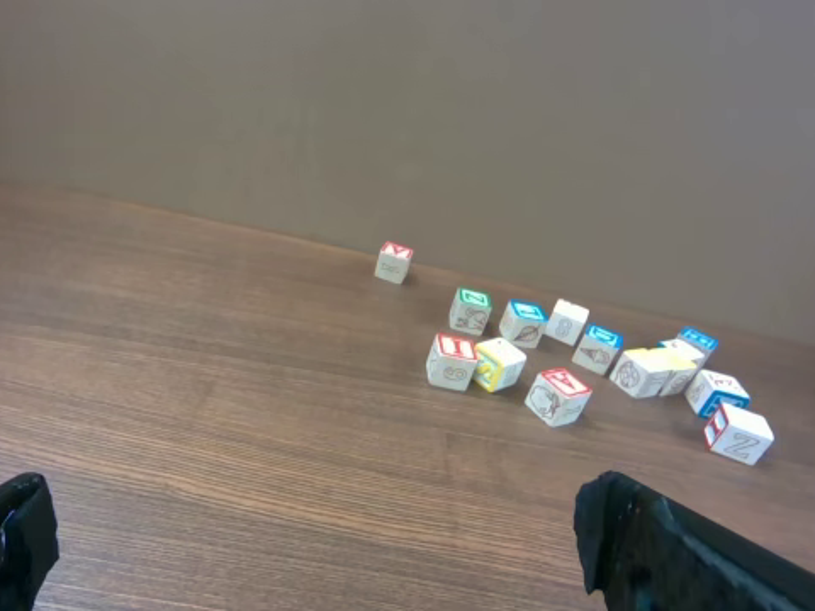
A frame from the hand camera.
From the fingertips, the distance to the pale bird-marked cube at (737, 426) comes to 444 mm.
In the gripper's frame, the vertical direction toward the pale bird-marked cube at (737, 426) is down.
